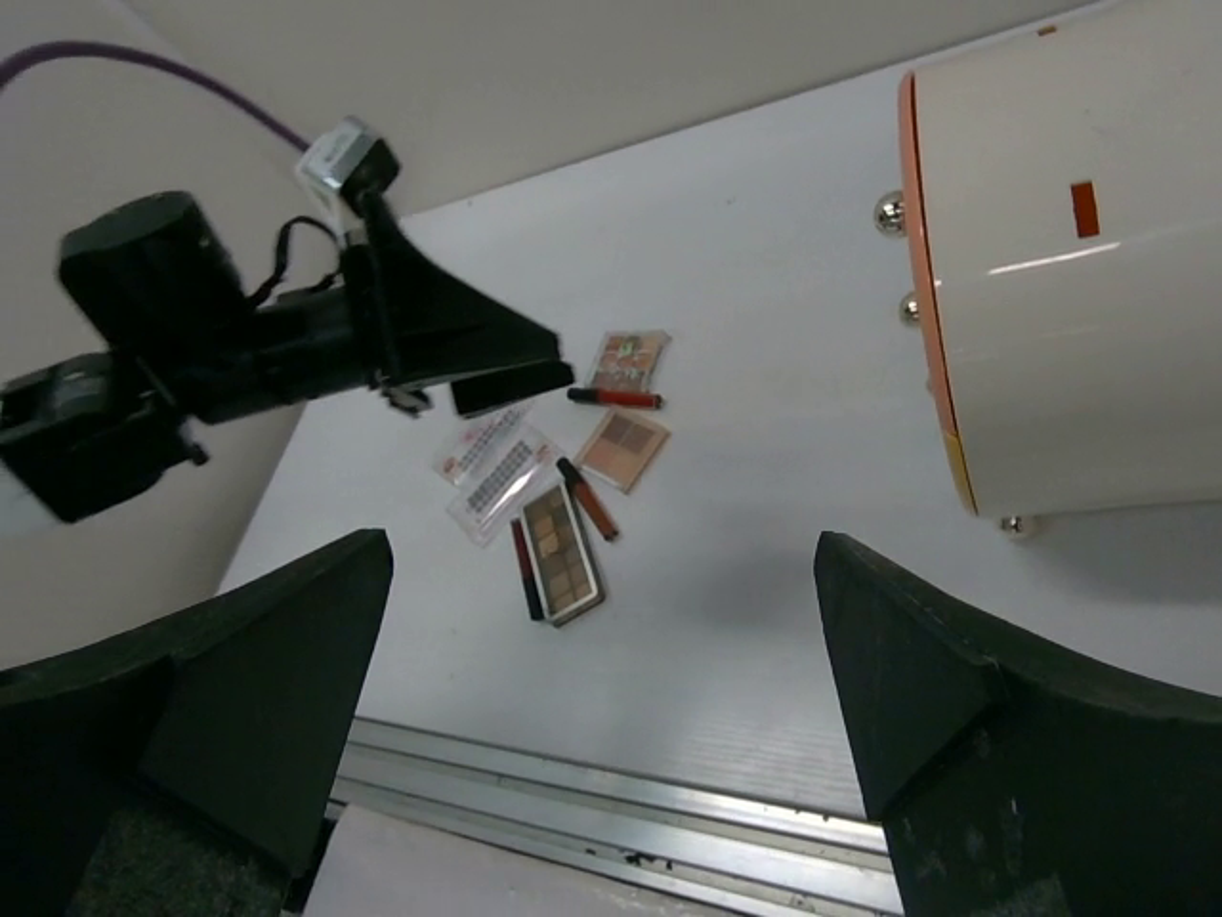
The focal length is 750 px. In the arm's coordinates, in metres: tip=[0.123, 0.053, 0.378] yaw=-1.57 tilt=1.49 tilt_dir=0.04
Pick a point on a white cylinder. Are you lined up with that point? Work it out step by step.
White cylinder: at (1062, 148)
Spot straight below the gripper: (951, 818)
Gap right in the image ≈ 0.134 m
Gap up in the image ≈ 0.197 m
Image right, in the arm's axes = (cos(yaw), sin(yaw)) = (cos(-1.57), sin(-1.57)) = (0.001, -1.000)
Image up, in the arm's axes = (-sin(yaw), cos(yaw)) = (1.000, 0.001)
Move = gap right × image right + gap up × image up = 0.134 × (0.001, -1.000) + 0.197 × (1.000, 0.001) = (0.197, -0.134) m
Goal = tip + move = (0.123, 0.053) + (0.197, -0.134) = (0.320, -0.081) m
Distance to move = √(0.197² + (-0.134)²) = 0.238 m
Lined up (within 0.02 m)? 0.238 ≥ 0.02, so no
